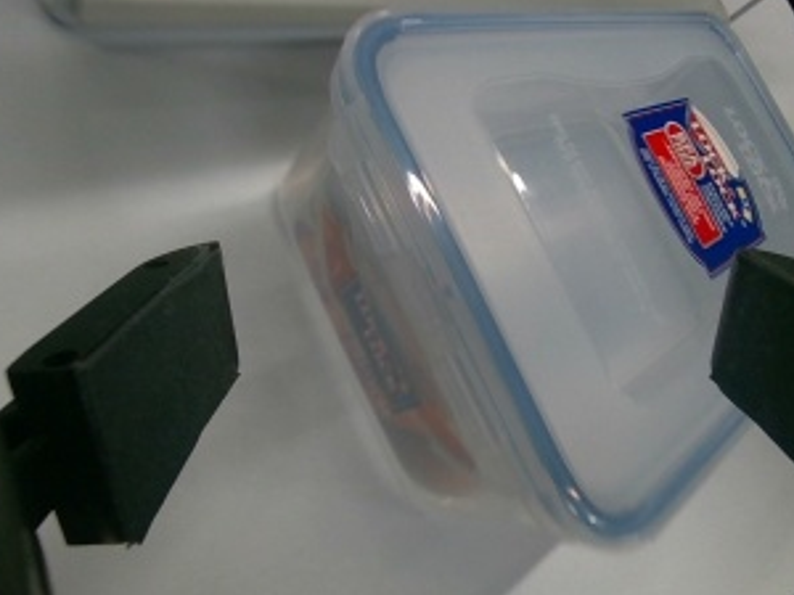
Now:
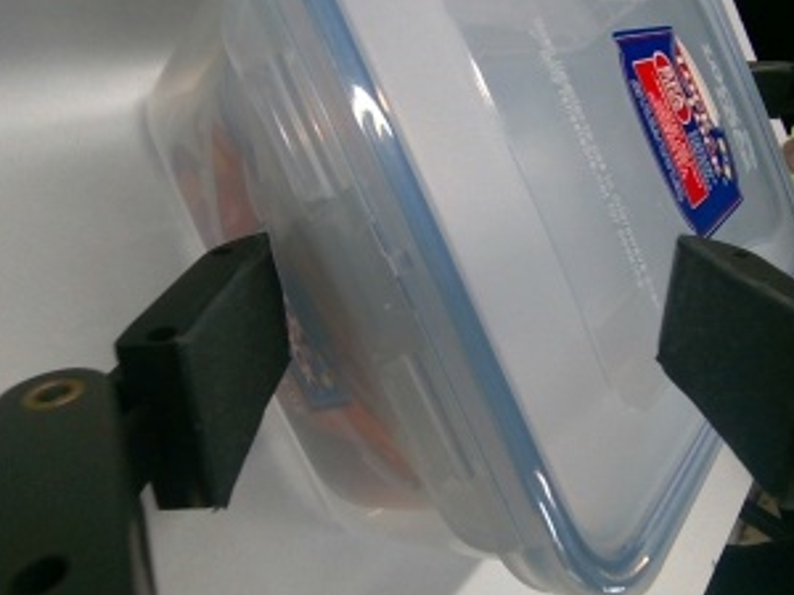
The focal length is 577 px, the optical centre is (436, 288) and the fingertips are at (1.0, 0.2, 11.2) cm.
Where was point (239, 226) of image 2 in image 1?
[340, 275]
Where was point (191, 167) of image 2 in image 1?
[308, 236]
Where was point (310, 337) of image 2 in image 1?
[392, 353]
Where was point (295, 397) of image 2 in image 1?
[382, 403]
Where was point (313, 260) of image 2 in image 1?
[389, 296]
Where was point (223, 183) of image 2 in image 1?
[330, 246]
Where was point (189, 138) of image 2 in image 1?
[306, 215]
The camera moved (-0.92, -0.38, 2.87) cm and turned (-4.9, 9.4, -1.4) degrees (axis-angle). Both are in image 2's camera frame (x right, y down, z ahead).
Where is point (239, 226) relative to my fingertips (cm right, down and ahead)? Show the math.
In image 1: (340, 275)
Lens distortion: small
Without the rotation = (340, 275) rotated by (4.9, -9.4, 1.4) degrees = (239, 220)
Shift in y = 220 − 226 = -6 px, too small to triangulate
Estimated depth ≈ 9.8 cm
Right of the camera = (x − centre x) × depth ÷ focal length = (239 − 436) × 9.8 ÷ 577 = -3.3 cm
Down from the camera = (y − centre y) × depth ÷ focal length = (226 − 288) × 9.8 ÷ 577 = -1.1 cm
Offset = (right, down, depth) − fingertips = (-3.3, -1.1, 9.8) − (1.0, 0.2, 11.2) = (-4.3, -1.3, -1.4) cm
Between the fingers? maybe
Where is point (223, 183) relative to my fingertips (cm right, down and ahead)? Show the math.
In image 1: (330, 246)
Lens distortion: small
Without the rotation = (330, 246) rotated by (4.9, -9.4, 1.4) degrees = (228, 189)
Shift in y = 189 − 183 = 6 px, too small to triangulate
Estimated depth ≈ 9.8 cm
Right of the camera = (x − centre x) × depth ÷ focal length = (223 − 436) × 9.8 ÷ 577 = -3.6 cm
Down from the camera = (y − centre y) × depth ÷ focal length = (183 − 288) × 9.8 ÷ 577 = -1.8 cm
Offset = (right, down, depth) − fingertips = (-3.6, -1.8, 9.8) − (1.0, 0.2, 11.2) = (-4.6, -2.0, -1.4) cm
Between the fingers? no
